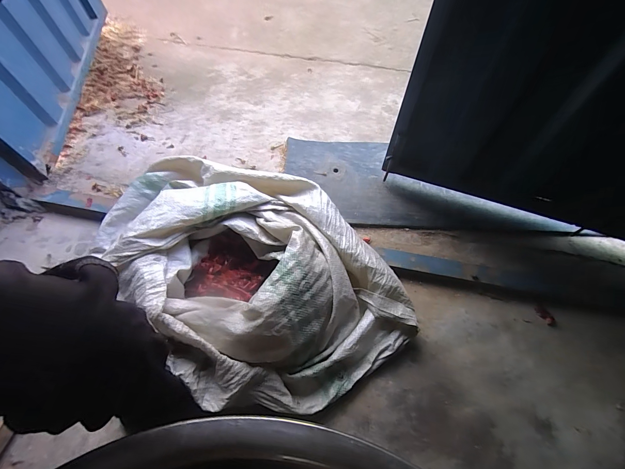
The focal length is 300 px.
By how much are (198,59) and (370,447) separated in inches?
56.11

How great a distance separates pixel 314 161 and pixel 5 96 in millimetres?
795

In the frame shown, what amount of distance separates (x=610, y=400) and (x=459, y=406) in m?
0.303

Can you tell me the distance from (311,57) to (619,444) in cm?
145.6

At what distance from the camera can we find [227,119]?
3.326ft

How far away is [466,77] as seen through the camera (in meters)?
0.617

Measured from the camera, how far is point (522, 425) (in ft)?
1.908

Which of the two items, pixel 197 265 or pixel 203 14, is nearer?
pixel 197 265

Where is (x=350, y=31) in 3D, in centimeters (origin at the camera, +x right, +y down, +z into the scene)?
(17.2, -90.8, 132.9)

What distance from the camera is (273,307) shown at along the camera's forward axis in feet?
1.641

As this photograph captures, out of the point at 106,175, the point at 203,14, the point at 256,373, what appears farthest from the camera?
the point at 203,14

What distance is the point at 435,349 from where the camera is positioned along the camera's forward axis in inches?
25.49

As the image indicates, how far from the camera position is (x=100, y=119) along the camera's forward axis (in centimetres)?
101.1

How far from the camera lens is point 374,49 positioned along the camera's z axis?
1.285 m

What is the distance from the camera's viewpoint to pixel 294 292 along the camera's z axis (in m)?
0.522

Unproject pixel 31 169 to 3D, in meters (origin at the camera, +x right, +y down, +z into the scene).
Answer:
(-0.727, -0.168, 0.768)

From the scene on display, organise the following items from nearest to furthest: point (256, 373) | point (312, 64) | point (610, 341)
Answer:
point (256, 373), point (610, 341), point (312, 64)

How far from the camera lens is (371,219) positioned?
31.50 inches

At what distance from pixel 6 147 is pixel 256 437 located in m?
0.907

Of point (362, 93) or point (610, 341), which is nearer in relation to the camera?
point (610, 341)

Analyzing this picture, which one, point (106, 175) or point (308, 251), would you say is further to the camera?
point (106, 175)

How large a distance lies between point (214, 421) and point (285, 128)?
0.894 metres

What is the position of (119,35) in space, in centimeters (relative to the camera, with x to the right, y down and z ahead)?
(-83.1, -85.3, 127.3)
